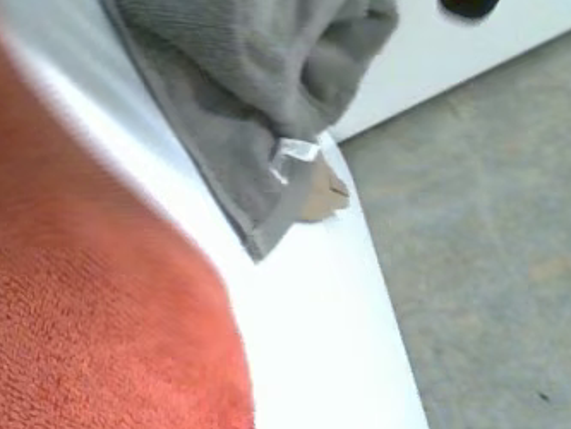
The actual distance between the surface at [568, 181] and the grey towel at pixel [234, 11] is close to 45.8 centimetres.
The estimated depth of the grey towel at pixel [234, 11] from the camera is 36.0 centimetres.
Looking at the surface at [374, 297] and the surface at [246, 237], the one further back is the surface at [374, 297].
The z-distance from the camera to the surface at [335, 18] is 56.9 centimetres.
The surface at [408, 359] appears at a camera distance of 68.1 centimetres.
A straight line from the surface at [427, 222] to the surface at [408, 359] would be 15.1 centimetres long.
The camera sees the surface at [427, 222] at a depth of 74.9 centimetres.
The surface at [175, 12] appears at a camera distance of 35.2 centimetres.
